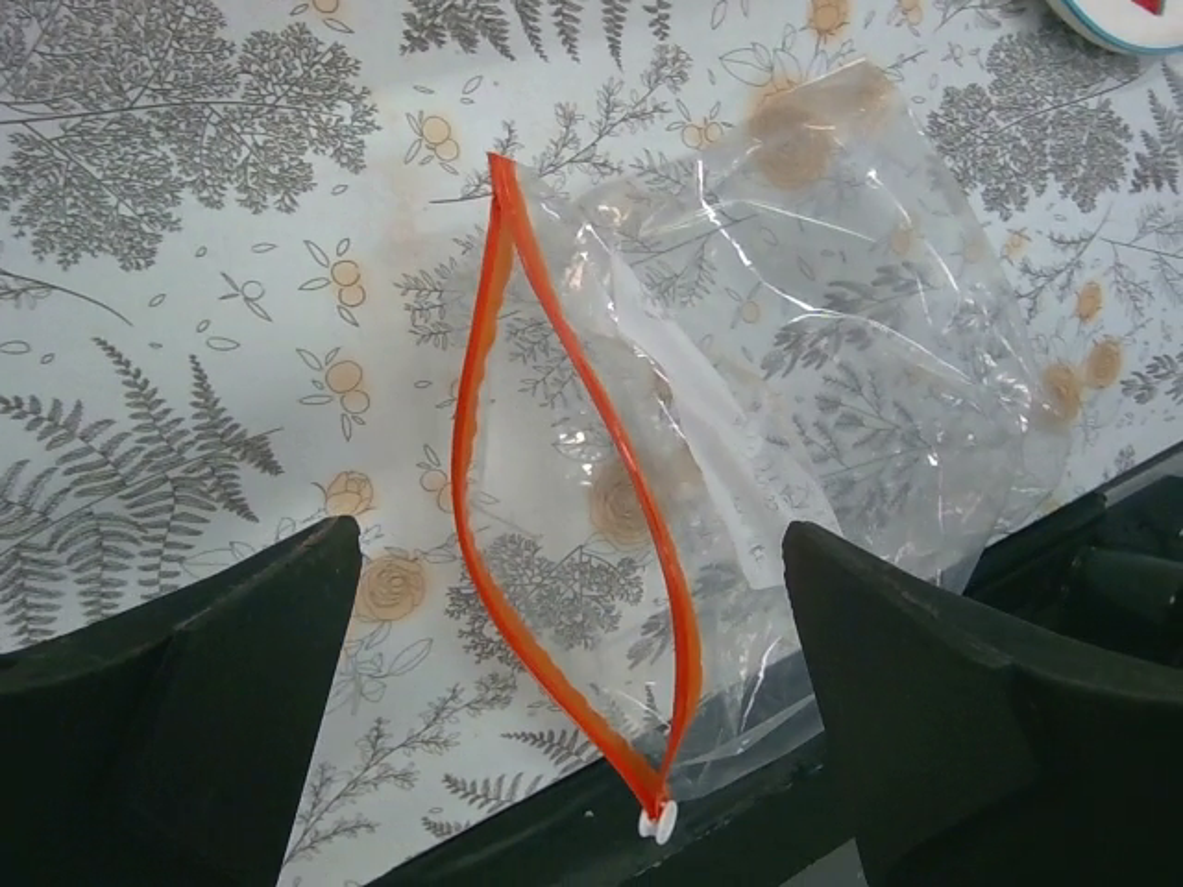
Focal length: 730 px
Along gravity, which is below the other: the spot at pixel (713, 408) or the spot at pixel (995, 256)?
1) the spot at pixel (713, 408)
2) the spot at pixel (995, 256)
2) the spot at pixel (995, 256)
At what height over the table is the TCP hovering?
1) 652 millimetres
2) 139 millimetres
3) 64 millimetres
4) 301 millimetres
2) 139 millimetres
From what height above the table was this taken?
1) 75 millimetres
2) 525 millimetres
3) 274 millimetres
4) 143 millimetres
3) 274 millimetres
